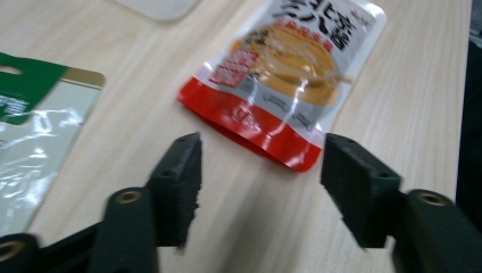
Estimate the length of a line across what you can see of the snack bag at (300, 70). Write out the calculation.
Actual size ≈ 8.7 cm
Edge pixels: (235, 38), (347, 94)
Apparent size = √((347 - 235)² + (94 - 38)²) = 125 px
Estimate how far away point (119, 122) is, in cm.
15.3
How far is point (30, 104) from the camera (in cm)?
15.1
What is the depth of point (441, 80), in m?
0.180
